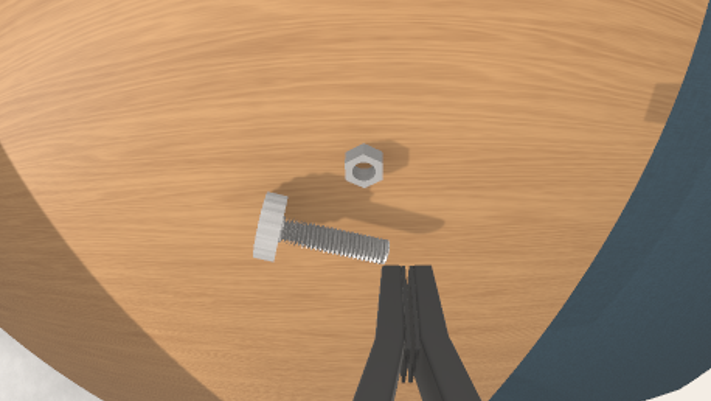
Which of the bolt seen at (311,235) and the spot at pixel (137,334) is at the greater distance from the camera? The spot at pixel (137,334).
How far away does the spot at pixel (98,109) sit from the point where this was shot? I'd estimate 174 mm.
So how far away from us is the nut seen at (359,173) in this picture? Somewhere near 198 mm.
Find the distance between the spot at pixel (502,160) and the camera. The camera is 194 mm from the spot at pixel (502,160).
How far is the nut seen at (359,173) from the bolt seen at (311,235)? I'd say 44 mm.
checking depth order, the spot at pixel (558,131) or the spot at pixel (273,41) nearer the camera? Should be the spot at pixel (273,41).
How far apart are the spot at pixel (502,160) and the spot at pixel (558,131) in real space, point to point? It's about 36 mm.
